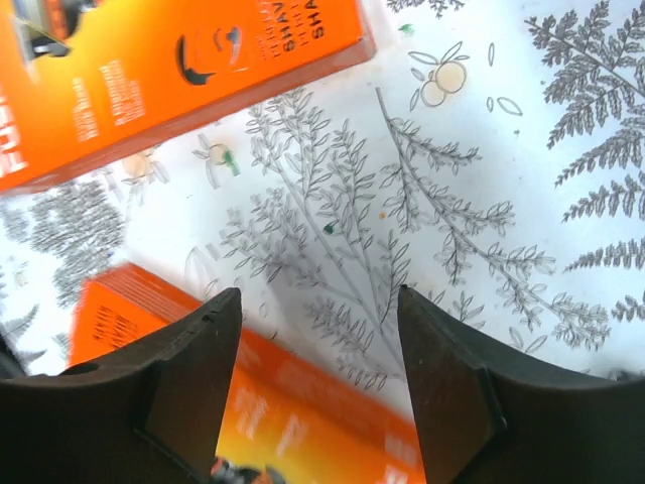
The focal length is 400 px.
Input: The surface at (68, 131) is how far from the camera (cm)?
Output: 15.3 cm
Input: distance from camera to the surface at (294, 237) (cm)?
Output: 16.4 cm
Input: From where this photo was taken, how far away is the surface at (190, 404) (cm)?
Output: 9.3 cm
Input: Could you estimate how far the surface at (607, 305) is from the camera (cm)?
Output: 13.8 cm
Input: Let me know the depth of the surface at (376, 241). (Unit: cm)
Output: 15.5 cm
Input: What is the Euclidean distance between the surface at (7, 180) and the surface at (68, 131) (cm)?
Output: 4.0 cm
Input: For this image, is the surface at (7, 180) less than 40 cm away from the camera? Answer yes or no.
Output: Yes
